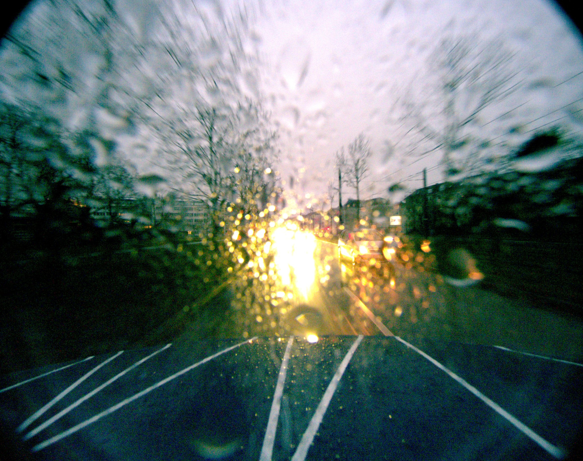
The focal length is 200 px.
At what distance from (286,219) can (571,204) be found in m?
25.7

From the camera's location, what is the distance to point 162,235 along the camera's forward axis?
144 ft

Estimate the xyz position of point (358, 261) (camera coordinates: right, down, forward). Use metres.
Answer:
(2.91, 1.25, 9.09)

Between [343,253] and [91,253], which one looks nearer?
[343,253]

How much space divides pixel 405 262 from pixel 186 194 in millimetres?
14546

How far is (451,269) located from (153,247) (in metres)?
23.0

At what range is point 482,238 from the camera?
2698 cm

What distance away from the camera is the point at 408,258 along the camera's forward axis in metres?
9.54

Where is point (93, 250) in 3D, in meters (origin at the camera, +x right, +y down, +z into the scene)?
(-15.64, 1.40, 16.05)

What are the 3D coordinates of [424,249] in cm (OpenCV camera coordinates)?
(937, 120, 1454)

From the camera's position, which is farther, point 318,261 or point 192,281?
point 318,261

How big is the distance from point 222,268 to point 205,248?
11.5 m

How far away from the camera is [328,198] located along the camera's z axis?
27783mm

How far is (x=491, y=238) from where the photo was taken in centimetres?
2599

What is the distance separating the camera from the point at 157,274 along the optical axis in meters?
7.21

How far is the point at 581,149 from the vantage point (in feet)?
70.6

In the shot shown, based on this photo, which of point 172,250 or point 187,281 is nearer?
point 187,281

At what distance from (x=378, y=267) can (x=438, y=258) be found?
3.96 metres

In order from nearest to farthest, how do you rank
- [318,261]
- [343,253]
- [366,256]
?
1. [366,256]
2. [343,253]
3. [318,261]

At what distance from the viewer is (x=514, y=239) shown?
75.3 ft

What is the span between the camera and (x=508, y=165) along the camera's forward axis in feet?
89.7

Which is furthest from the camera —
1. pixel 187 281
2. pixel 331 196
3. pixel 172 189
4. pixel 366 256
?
pixel 331 196

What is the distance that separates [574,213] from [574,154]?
9532 millimetres
